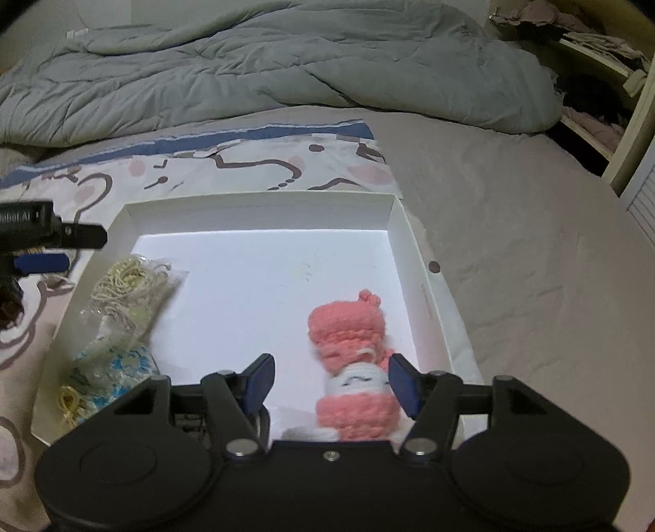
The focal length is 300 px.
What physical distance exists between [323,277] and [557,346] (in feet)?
0.92

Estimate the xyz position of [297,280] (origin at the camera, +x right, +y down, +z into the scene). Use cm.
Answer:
(-3.5, -0.3, 28.8)

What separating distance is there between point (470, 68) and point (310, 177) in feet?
2.12

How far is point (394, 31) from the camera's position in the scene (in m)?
0.67

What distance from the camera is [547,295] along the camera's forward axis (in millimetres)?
322

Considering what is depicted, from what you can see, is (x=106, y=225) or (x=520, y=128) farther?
(x=520, y=128)

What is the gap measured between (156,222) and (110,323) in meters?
0.14

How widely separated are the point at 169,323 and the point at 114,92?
2.132 ft

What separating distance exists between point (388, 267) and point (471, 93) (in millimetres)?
629

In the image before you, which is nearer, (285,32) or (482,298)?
(482,298)

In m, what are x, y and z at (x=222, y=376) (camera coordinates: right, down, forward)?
(-0.036, 0.030, 0.091)

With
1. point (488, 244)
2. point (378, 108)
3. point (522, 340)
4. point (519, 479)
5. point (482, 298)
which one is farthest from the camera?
point (378, 108)

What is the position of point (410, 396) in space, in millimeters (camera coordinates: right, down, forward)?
(27, 39, 99)

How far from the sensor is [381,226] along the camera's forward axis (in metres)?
0.34

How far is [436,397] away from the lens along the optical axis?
77 mm

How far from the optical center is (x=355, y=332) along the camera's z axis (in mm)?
205

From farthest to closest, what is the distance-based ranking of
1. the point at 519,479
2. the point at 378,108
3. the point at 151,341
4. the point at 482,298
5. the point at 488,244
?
the point at 378,108 > the point at 488,244 > the point at 482,298 > the point at 151,341 > the point at 519,479

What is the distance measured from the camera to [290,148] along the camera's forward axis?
43.2 cm

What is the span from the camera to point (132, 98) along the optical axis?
0.48m

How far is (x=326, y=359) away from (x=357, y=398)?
3.8cm

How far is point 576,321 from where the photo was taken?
298 millimetres

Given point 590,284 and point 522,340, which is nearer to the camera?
point 522,340

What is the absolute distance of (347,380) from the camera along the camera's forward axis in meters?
0.18
